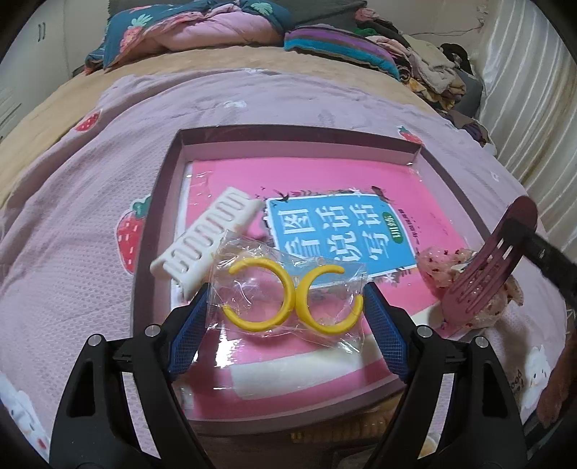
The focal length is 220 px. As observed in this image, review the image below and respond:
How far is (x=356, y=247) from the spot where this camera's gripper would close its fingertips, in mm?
71

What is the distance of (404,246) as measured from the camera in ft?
0.592

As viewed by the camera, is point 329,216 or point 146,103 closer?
point 329,216

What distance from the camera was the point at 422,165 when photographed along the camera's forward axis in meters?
0.257

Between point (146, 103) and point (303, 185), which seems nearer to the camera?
point (303, 185)

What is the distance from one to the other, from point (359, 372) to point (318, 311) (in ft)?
0.185

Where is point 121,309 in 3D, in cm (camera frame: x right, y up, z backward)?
(-11.2, -5.4, -11.1)

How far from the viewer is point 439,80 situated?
3.437 feet

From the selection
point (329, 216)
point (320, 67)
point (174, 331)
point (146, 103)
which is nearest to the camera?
point (174, 331)

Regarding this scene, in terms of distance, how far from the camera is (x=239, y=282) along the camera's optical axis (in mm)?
102

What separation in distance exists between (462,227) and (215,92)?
41.4cm

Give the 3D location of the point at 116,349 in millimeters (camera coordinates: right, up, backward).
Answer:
(-64, -45, -55)

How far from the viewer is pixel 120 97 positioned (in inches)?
10.24

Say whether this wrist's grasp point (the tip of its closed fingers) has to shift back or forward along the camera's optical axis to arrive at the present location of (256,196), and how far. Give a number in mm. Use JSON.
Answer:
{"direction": "forward", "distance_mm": 58}

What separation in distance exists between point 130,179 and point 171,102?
18.8cm

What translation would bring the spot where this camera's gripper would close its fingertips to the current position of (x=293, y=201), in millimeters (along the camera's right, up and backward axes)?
(5, 60, -61)

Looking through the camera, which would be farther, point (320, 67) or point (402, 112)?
point (320, 67)

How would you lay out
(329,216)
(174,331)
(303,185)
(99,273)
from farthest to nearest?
(303,185), (329,216), (99,273), (174,331)

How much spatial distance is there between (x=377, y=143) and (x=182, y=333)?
0.271 metres

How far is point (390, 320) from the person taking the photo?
0.080m

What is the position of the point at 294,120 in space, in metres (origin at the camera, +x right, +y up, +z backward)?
(0.008, 0.151, -0.280)

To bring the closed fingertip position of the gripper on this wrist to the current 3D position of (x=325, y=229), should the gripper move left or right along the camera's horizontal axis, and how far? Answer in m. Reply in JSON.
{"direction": "right", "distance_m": 0.030}

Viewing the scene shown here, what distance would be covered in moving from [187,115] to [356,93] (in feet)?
1.255

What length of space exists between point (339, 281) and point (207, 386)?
97 millimetres

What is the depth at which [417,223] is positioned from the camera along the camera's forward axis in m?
0.202

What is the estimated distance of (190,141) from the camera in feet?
0.623

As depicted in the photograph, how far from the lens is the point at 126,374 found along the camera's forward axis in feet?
0.286
